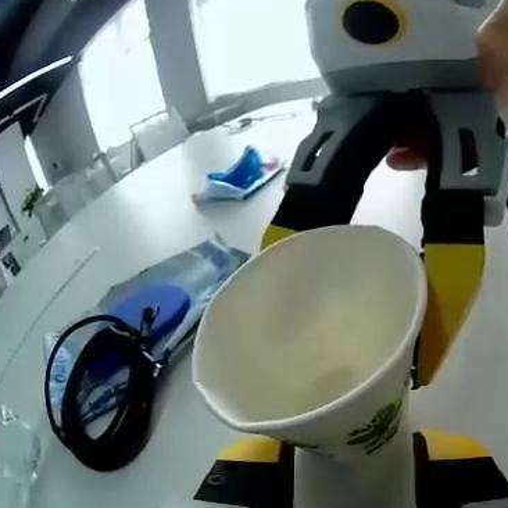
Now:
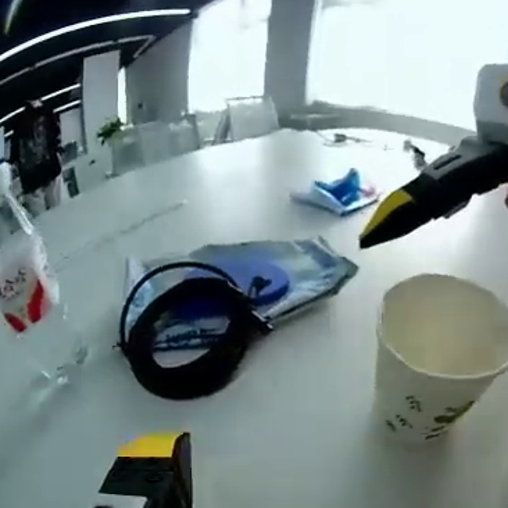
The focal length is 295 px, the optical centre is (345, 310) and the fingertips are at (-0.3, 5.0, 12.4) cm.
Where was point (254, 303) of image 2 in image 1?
[149, 340]
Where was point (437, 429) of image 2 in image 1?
[374, 442]
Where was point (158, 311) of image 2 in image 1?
[77, 380]
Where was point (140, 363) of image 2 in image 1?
[75, 442]
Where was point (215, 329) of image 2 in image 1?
[124, 382]
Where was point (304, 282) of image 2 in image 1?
[202, 292]
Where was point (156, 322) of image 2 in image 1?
[78, 393]
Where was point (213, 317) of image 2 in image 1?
[121, 368]
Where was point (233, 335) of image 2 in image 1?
[135, 385]
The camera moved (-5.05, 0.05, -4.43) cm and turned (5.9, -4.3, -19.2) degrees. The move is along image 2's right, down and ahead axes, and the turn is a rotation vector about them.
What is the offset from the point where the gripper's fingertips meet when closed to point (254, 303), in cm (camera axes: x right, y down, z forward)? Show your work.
Match in image 1: (149, 340)
Lens distortion: too large to triangulate
Depth by eye ≈ 23.8 cm
Right of the camera ≈ -7.6 cm
Down from the camera ≈ -0.6 cm
Offset = (right, down, depth) − fingertips = (-7.6, -0.6, 23.8) − (-0.3, 5.0, 12.4) = (-7.3, -5.6, 11.4) cm
Is that point where the fingertips would close? no
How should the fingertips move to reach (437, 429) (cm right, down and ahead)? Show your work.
Match in image 1: (374, 442)
Lens distortion: too large to triangulate
Depth by eye ≈ 14.5 cm
Right of the camera ≈ 5.0 cm
Down from the camera ≈ 6.4 cm
Offset = (right, down, depth) − fingertips = (5.0, 6.4, 14.5) − (-0.3, 5.0, 12.4) = (5.3, 1.4, 2.1) cm
Is that point where the fingertips would close? no
